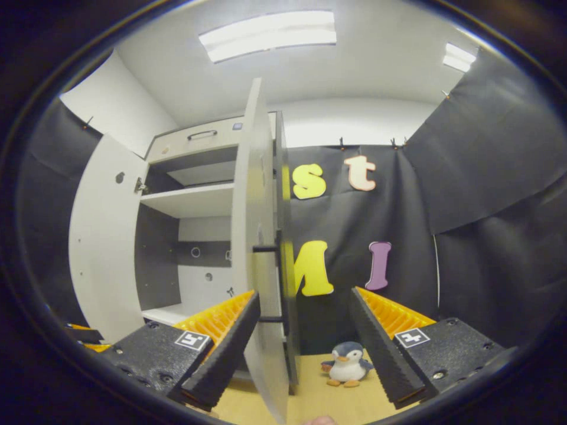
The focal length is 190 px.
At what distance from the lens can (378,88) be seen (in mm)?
1555

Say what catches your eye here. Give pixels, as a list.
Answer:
- toy penguin (348, 364)

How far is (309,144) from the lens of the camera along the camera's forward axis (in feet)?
4.212

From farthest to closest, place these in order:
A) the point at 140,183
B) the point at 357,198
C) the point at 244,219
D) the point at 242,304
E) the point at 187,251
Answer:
the point at 357,198
the point at 187,251
the point at 140,183
the point at 244,219
the point at 242,304

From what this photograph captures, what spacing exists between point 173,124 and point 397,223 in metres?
2.656

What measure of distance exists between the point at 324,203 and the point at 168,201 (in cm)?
74.0

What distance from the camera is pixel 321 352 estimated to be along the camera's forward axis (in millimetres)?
724

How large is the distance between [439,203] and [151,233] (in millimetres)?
1333

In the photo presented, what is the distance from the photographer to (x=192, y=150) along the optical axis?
545 millimetres

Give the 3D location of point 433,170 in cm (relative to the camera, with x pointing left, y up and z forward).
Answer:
(-80.9, 27.3, 76.9)

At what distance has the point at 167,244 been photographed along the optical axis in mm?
681

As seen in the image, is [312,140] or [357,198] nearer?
[357,198]

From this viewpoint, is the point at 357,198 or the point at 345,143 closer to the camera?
the point at 357,198

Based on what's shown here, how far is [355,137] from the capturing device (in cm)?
124.0

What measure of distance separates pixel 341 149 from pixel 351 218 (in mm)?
559

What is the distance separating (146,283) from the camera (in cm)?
50.1

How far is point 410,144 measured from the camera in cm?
93.7

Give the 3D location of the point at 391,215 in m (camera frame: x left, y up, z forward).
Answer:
(-0.585, -0.017, 0.905)
